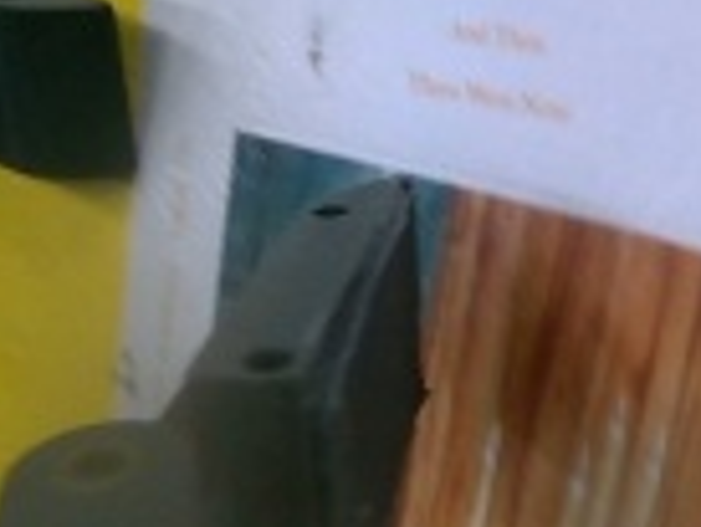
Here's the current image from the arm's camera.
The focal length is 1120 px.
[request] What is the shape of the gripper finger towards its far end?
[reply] Tapered, narrowing to a tip
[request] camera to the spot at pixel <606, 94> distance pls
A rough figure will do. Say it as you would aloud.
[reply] Ten centimetres
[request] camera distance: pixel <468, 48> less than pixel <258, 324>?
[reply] No
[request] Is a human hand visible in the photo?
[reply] No, there is no human hand visible in the photo.
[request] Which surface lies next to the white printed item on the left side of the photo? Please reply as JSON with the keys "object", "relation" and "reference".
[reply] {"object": "yellow surface", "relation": "next to", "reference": "white printed item"}
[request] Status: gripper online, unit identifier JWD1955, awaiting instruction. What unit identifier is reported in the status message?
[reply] JWD1955
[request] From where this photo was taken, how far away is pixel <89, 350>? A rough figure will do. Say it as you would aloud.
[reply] Sixteen centimetres
